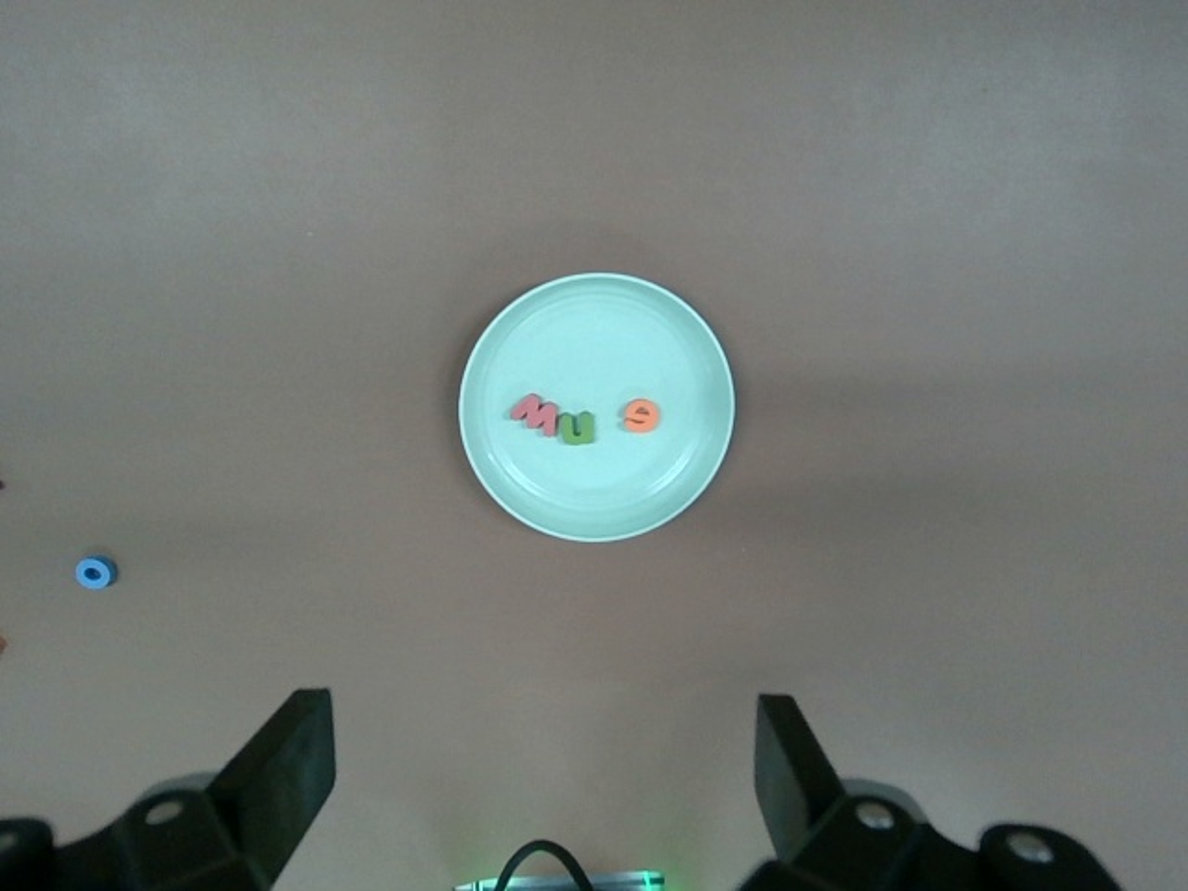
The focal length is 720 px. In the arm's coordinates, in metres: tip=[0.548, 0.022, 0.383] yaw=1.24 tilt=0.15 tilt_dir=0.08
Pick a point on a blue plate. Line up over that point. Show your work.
Blue plate: pixel (600, 342)
Where the gripper would land: (546, 398)
Offset right in the picture ≈ 0.040 m
Offset up in the picture ≈ 0.040 m
Picture right, in the arm's axes = (cos(yaw), sin(yaw)) = (cos(1.24), sin(1.24)) = (0.325, 0.946)
Picture up, in the arm's axes = (-sin(yaw), cos(yaw)) = (-0.946, 0.325)
Move = offset right × picture right + offset up × picture up = 0.040 × (0.325, 0.946) + 0.040 × (-0.946, 0.325) = (-0.025, 0.051) m
Target = tip + move = (0.548, 0.022) + (-0.025, 0.051) = (0.523, 0.073) m
Distance to move = √((-0.025)² + 0.051²) = 0.057 m
Lined up before the move (within 0.02 m)? 0.057 ≥ 0.02, so no
